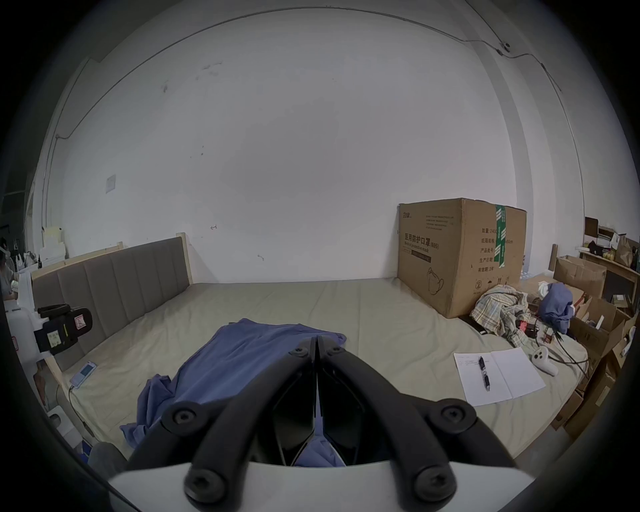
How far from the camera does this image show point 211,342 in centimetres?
55.0

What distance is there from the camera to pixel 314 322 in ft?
2.34

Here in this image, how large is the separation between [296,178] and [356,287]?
29.56 inches

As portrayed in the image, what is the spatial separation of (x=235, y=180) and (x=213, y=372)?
43.01 inches

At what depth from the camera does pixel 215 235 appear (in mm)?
1169

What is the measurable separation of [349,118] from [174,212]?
1403mm

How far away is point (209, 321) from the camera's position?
698 mm

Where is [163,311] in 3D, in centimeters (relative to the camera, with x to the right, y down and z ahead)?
(-81.4, 28.3, 73.7)

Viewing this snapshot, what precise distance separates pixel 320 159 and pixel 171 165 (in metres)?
1.15

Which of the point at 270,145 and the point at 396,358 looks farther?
the point at 270,145

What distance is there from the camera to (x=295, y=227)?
116.2 cm

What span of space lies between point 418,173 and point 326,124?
0.68 m

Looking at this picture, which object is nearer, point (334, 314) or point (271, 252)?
point (334, 314)

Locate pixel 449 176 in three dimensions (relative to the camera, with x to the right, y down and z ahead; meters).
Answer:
(0.916, -0.564, 1.061)

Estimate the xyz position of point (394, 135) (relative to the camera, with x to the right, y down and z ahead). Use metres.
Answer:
(0.492, -0.799, 1.026)

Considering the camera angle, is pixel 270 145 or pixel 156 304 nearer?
pixel 156 304

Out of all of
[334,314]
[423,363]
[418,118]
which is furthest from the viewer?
[418,118]

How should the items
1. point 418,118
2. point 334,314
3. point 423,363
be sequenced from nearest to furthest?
1. point 423,363
2. point 334,314
3. point 418,118

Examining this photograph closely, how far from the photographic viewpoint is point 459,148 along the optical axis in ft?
3.31

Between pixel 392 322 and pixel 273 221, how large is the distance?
882 millimetres

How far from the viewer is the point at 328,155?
3.499 ft

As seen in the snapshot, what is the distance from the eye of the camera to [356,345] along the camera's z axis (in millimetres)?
560

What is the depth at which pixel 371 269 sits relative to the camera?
1.22 meters
